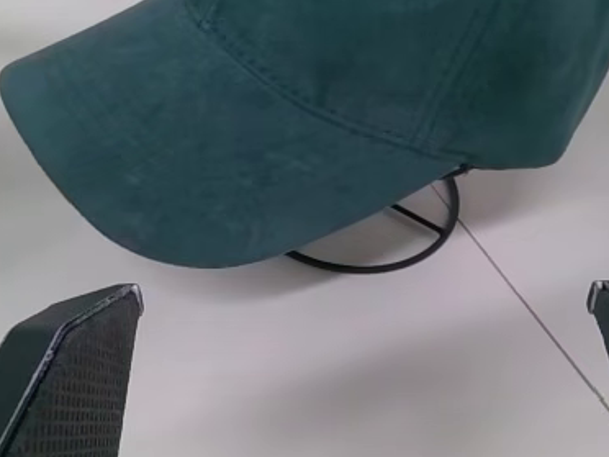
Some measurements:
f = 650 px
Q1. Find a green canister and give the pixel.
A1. no green canister in view

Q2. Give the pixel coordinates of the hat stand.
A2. (424, 221)

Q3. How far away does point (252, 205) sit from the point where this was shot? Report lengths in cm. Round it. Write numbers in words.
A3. twenty-four centimetres

